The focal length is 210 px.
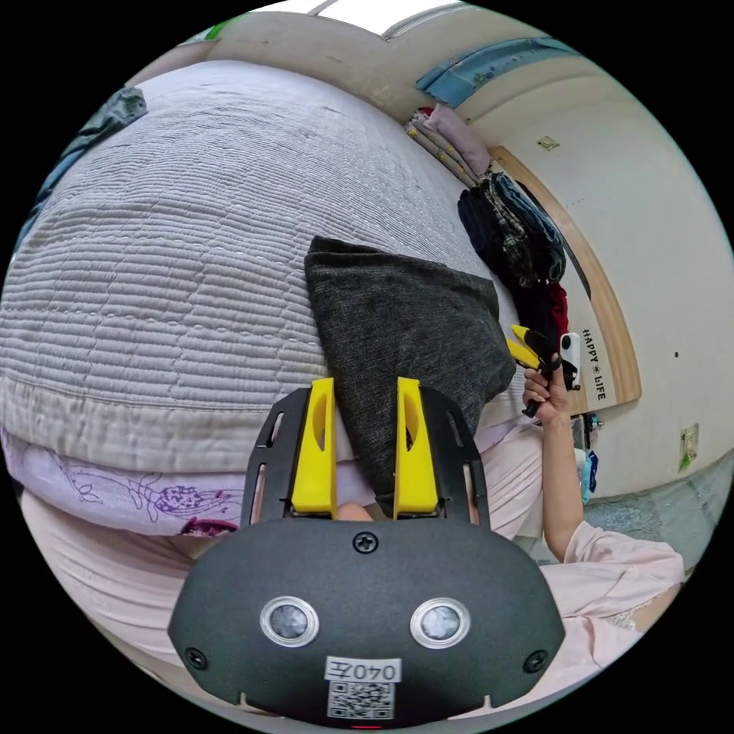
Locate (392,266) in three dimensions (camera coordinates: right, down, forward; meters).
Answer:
(0.029, -0.140, 0.260)

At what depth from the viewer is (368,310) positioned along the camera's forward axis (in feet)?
0.734

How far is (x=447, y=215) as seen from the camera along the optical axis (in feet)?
2.143

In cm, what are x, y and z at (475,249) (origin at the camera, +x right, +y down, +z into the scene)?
(41.4, -48.9, 70.7)

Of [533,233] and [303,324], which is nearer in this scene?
[303,324]

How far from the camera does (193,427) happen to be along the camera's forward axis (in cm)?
12.7

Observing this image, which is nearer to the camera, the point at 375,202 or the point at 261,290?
the point at 261,290

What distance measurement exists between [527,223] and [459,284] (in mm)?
690

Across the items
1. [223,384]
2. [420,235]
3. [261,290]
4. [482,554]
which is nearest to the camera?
[482,554]

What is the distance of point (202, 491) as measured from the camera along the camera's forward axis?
0.404 feet

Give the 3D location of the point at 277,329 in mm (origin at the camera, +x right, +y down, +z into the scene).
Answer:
(-84, -41, 184)

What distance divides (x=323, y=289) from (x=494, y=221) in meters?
0.912

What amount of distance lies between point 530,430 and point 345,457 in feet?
1.730

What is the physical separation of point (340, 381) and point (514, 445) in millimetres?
499

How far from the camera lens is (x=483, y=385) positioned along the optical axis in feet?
0.927

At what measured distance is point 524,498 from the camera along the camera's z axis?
371 mm

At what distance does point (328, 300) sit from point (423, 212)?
0.536 meters

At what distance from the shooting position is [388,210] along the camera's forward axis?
379 mm

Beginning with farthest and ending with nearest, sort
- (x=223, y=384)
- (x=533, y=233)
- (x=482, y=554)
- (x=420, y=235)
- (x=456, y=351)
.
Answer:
(x=533, y=233)
(x=420, y=235)
(x=456, y=351)
(x=223, y=384)
(x=482, y=554)

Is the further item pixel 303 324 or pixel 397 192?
pixel 397 192

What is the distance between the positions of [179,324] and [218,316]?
3.5 cm

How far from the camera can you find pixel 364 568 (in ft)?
0.131

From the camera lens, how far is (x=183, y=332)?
0.132 meters
